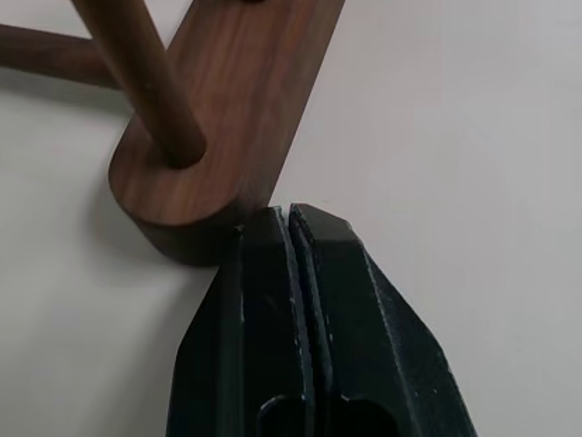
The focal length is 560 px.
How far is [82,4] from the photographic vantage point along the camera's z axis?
0.058 meters

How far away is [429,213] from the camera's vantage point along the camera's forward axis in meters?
0.101

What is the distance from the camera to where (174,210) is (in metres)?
0.087

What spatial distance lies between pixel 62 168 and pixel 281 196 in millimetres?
47

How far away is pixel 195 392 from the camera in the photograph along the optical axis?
0.201 ft

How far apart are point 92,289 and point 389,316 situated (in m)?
0.057

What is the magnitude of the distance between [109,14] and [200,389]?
43 millimetres

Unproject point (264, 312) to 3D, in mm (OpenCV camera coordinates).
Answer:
(-3, 11, 68)

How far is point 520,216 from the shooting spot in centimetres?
9.9

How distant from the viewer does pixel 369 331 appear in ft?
0.218

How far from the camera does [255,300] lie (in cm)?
7.0

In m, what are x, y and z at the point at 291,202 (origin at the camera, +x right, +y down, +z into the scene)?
(0.000, -0.003, 0.106)

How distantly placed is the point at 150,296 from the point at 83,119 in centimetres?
4.5

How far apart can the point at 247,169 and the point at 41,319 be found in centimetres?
4.7

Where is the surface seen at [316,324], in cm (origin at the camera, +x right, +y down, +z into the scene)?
(0.3, 1.3, 6.8)

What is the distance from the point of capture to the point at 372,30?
0.119 m

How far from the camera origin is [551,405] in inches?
3.40
